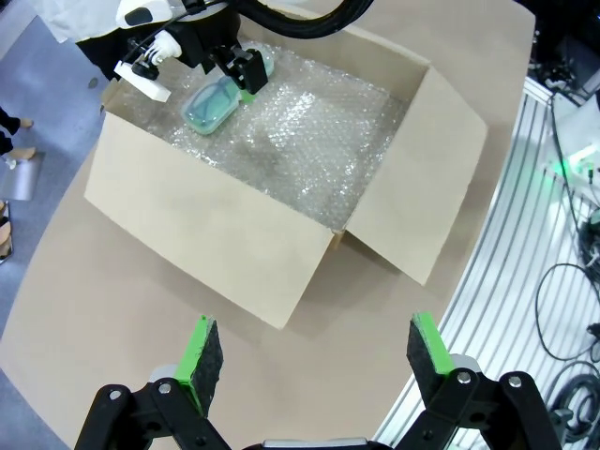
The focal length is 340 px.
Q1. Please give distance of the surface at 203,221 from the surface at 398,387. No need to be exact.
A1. about 0.32 m

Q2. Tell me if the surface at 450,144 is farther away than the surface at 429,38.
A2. nope

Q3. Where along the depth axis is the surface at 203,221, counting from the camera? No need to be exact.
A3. about 0.37 m

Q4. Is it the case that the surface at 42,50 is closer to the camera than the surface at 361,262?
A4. nope

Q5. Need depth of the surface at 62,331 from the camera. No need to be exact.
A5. about 0.42 m

